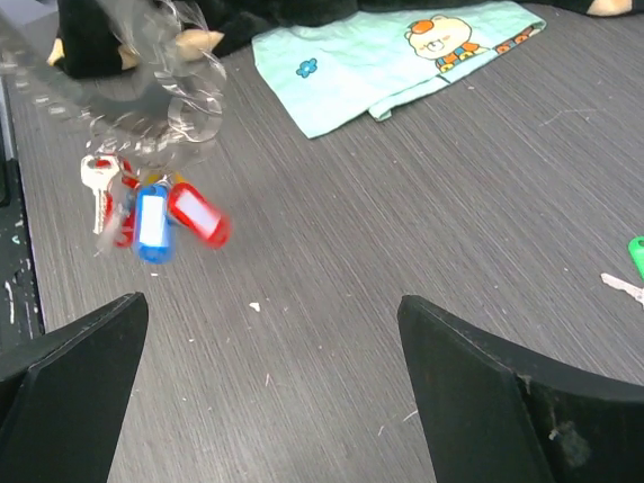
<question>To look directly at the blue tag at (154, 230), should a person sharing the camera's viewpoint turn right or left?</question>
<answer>left</answer>
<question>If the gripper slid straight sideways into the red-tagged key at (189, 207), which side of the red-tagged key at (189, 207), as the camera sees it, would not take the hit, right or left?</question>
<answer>left</answer>
